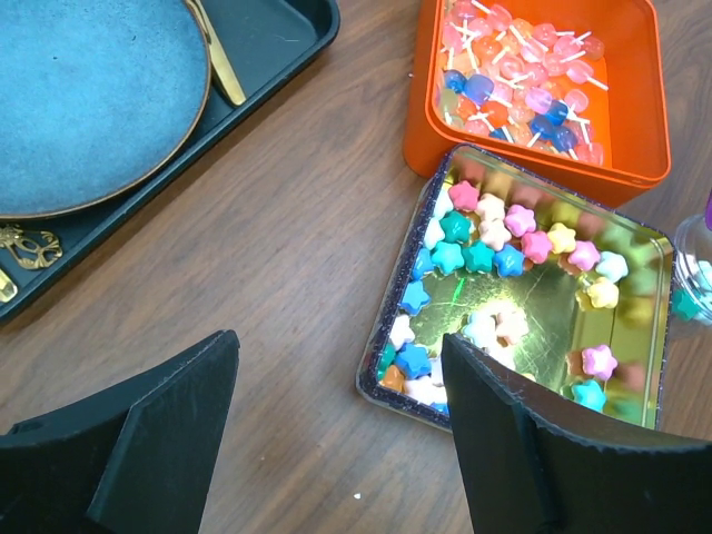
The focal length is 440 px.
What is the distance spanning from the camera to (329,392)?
0.889 ft

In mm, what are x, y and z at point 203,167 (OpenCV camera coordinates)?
(-110, -71, 297)

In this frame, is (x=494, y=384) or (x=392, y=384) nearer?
(x=494, y=384)

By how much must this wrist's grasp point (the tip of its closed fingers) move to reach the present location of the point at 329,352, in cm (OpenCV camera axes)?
(-1.3, 2.8, 13.0)

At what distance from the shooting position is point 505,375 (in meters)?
0.10

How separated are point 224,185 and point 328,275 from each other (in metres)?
0.10

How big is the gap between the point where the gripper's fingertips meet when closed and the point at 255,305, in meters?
0.14

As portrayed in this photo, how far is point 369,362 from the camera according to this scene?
0.24 m

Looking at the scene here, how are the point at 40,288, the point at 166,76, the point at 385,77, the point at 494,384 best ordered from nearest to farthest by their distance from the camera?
the point at 494,384 → the point at 40,288 → the point at 166,76 → the point at 385,77

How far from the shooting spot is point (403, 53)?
1.183 ft

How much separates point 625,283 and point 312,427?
24.5 cm

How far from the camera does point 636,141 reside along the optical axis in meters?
0.34

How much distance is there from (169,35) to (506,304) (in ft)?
0.99

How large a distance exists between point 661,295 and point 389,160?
210 millimetres

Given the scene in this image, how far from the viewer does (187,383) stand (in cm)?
10.4

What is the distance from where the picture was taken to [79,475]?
0.06 metres

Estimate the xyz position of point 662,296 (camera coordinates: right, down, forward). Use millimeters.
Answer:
(200, 17, 287)

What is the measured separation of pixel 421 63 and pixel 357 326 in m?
0.20

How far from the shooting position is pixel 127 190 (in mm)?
253

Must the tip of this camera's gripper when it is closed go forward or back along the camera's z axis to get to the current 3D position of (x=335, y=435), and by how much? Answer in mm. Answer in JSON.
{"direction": "forward", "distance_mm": 116}

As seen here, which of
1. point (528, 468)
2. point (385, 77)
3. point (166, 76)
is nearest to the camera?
point (528, 468)

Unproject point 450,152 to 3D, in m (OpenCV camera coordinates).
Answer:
(0.056, -0.076, 0.280)

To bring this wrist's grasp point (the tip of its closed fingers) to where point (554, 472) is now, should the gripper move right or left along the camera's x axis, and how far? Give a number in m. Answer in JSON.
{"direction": "right", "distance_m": 0.038}

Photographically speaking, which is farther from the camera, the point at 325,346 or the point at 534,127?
the point at 534,127

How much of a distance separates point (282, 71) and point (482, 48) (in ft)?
0.58

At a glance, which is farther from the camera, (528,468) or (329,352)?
(329,352)

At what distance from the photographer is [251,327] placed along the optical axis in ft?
0.90
